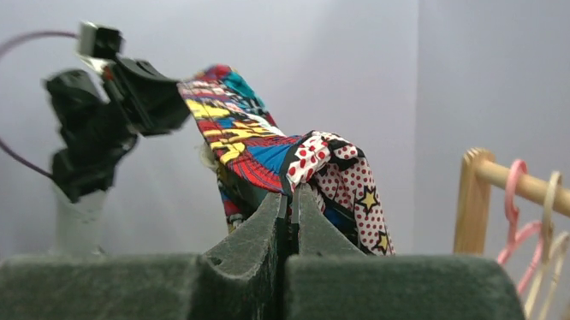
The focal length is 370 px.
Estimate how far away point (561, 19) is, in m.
0.690
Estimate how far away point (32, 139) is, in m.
0.749
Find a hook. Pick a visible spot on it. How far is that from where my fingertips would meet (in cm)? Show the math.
Where the fingertips would meet: at (295, 189), depth ≈ 14.9 cm
Hook: at (556, 178), depth ≈ 41.1 cm
Forward = object depth − fingertip depth = 41.1 − 14.9 = 26.2 cm
Right of the fingertips ≈ 28.3 cm
Down from the fingertips ≈ 2.1 cm
Straight-line distance = √(forward² + right² + down²) = √(26.2² + 28.3² + 2.1²) = 38.6 cm
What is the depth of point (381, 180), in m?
1.101
